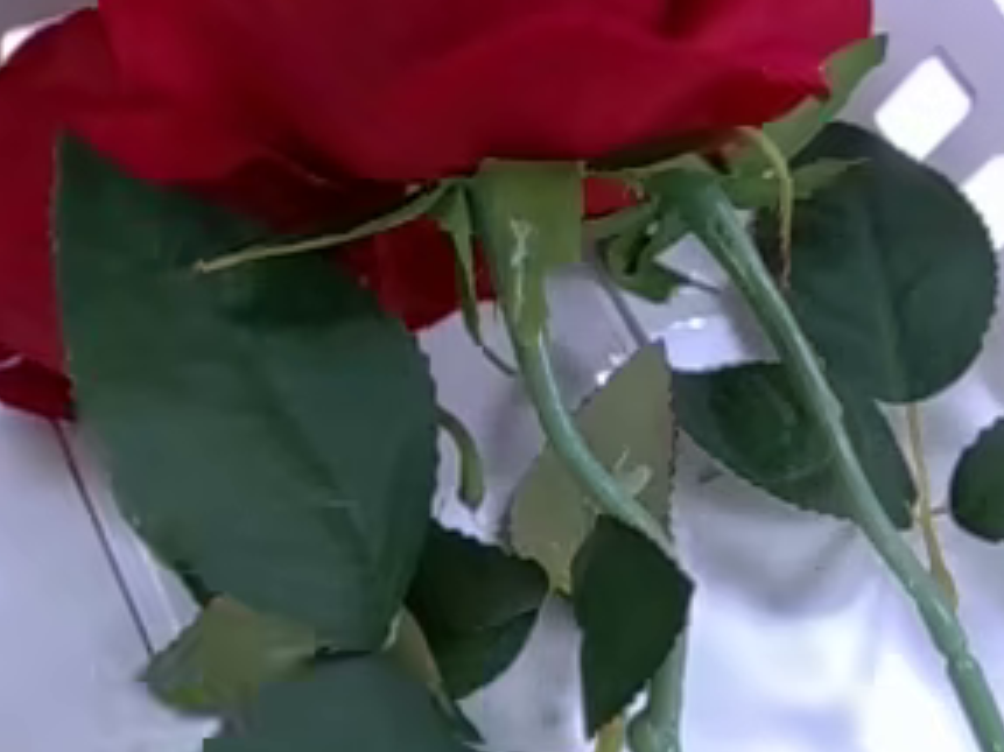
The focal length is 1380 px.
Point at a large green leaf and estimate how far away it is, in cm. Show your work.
Pixel: (285, 438)
Opposite edges: (68, 332), (429, 501)
Span in the image = sqrt((429 - 68)^2 + (501 - 332)^2) = 399 px
Physical span ≈ 4.9 cm
Depth = focal length * physical span / span in the image = 1380 * 4.9 / 399 = 16.9 cm
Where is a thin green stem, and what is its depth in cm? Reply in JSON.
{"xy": [704, 204], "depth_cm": 22.9}
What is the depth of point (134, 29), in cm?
16.0
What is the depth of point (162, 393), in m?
0.165
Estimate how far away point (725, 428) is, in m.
0.246
